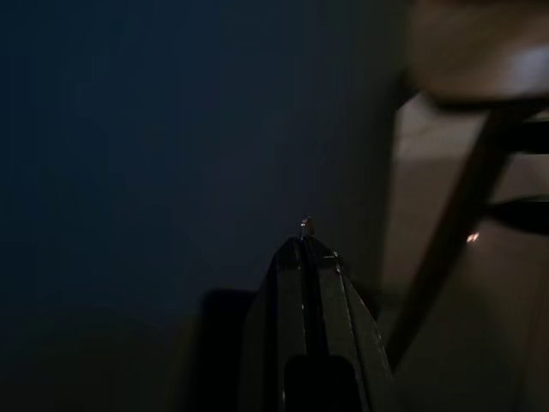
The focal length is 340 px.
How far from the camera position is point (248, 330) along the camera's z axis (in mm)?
78

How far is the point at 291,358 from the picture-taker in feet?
0.220

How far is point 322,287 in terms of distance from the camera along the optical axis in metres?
0.079

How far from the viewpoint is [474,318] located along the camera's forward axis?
0.838 m

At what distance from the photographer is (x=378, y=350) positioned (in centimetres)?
6.9

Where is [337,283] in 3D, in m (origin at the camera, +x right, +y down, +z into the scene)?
(0.015, 0.018, 0.080)

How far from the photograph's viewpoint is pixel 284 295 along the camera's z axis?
0.259 feet

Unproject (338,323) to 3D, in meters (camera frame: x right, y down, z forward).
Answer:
(0.013, 0.024, 0.072)

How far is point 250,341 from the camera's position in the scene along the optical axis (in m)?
0.075

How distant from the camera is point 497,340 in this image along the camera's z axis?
0.831 metres

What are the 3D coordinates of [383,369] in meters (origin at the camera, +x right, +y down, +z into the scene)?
(0.021, 0.031, 0.066)

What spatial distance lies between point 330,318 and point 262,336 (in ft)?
0.050

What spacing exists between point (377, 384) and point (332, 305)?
1.8cm

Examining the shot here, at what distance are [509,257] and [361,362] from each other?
3.158ft

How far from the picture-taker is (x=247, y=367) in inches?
2.74
